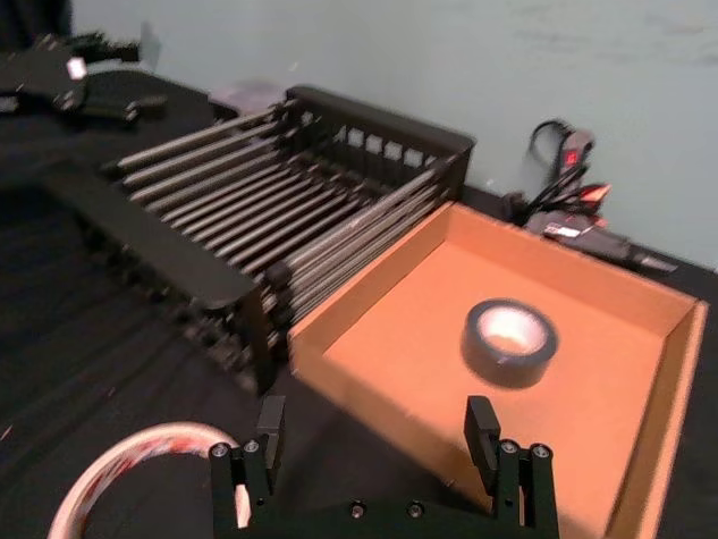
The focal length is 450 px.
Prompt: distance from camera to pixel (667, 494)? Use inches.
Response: I'd say 9.4 inches.

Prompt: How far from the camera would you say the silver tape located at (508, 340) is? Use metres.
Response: Depth: 0.312 metres.

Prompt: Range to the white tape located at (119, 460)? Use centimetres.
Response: It's 23.6 centimetres away.

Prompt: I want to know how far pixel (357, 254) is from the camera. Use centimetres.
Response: It's 31.6 centimetres away.

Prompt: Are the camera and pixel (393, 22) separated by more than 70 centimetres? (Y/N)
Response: N

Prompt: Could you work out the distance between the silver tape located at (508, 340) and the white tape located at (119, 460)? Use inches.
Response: They're about 9.9 inches apart.

